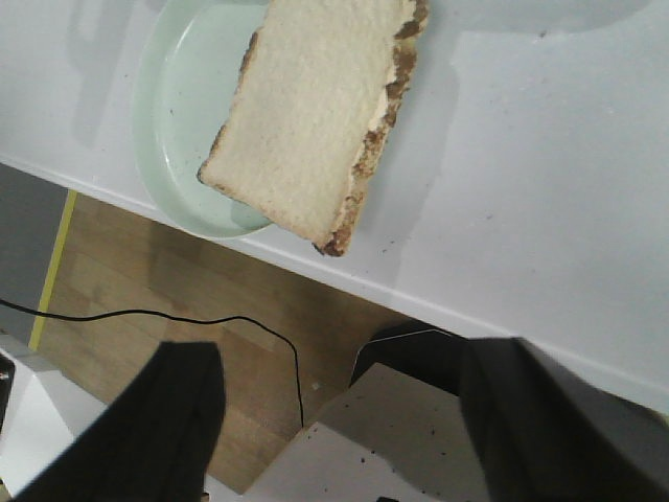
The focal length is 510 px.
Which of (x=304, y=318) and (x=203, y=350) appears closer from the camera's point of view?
(x=203, y=350)

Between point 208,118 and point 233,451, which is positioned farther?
point 233,451

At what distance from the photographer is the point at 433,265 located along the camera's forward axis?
26.1 centimetres

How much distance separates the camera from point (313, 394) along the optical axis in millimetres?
1264

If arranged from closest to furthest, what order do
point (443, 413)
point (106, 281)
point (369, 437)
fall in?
point (369, 437), point (443, 413), point (106, 281)

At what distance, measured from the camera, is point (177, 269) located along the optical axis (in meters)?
1.566

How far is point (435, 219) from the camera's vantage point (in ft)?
0.861

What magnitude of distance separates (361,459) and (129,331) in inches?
47.67

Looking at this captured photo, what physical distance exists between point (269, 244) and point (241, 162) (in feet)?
0.185

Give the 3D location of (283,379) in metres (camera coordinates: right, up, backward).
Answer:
(-0.121, -0.357, -1.313)

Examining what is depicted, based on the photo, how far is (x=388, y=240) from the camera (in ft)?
0.905

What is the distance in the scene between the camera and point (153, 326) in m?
1.610

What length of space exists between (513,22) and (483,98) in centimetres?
3.8

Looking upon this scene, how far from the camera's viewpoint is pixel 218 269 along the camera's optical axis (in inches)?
57.91

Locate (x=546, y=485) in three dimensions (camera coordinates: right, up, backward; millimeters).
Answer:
(31, -36, -75)

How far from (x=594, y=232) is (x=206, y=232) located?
0.218 meters

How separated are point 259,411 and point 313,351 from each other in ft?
0.772

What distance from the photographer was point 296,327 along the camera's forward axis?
4.284 ft

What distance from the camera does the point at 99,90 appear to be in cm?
42.5

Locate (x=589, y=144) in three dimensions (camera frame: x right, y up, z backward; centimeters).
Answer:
(11.4, 4.1, -22.9)

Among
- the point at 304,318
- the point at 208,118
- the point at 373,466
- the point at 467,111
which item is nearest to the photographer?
the point at 467,111

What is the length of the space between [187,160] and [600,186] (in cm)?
25.4

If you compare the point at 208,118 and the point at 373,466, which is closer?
the point at 208,118
